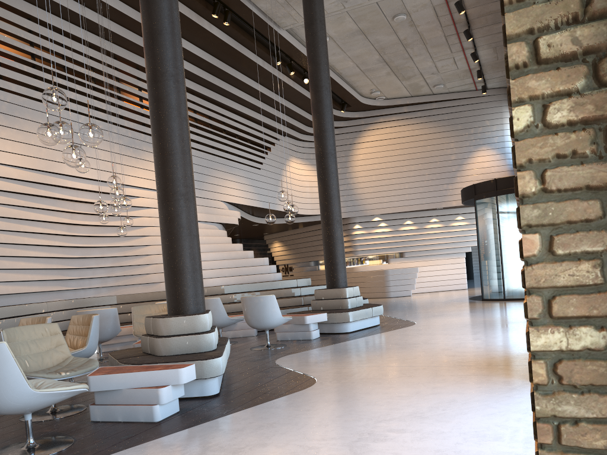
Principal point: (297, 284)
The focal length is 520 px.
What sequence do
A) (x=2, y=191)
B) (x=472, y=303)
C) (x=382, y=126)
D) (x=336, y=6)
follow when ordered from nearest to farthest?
1. (x=2, y=191)
2. (x=336, y=6)
3. (x=472, y=303)
4. (x=382, y=126)

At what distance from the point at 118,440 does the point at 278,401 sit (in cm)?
125

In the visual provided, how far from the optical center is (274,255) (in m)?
21.2

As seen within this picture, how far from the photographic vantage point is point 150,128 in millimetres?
10137

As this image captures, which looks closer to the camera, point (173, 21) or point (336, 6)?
point (173, 21)

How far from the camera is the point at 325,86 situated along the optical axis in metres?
9.03

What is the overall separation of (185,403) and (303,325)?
3733mm

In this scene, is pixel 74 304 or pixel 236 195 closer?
pixel 74 304

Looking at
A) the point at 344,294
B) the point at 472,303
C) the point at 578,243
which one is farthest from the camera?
the point at 472,303

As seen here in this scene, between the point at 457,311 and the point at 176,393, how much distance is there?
756 centimetres

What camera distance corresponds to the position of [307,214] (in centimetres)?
1679

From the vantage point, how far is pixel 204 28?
9.82 metres

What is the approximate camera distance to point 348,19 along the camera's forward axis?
10.7 meters

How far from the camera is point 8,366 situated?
3.16 m

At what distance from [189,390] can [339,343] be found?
3.05 meters

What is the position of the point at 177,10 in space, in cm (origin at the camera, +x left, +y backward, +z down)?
(118, -515, -269)

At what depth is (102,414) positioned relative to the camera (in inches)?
159

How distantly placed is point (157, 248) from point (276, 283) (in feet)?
8.18

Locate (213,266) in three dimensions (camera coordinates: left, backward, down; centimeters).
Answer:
(172, -1072, -35)

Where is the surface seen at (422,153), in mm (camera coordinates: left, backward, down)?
(-3922, -16408, -4092)

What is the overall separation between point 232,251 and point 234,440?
329 inches

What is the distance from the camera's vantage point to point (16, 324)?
774cm

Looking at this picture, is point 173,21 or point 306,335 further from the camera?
point 306,335
